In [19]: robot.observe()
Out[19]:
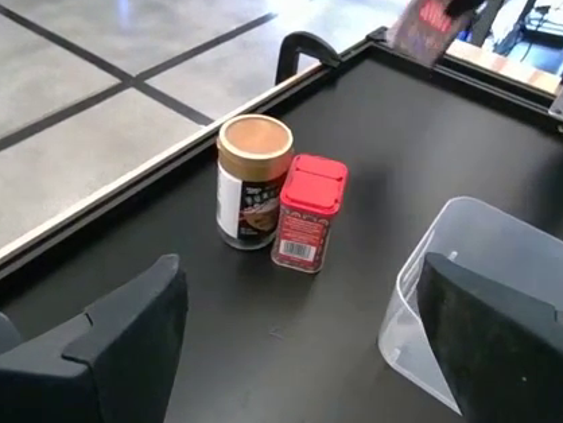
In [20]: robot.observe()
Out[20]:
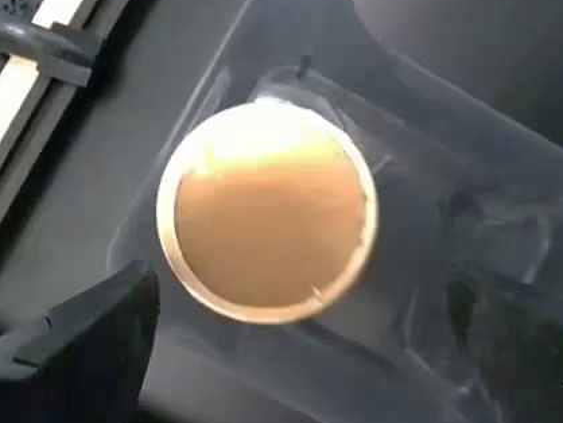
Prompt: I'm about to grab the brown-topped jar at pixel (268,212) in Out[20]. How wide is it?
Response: Approximately 0.059 m

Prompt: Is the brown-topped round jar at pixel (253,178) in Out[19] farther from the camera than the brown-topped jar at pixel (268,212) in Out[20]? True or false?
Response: True

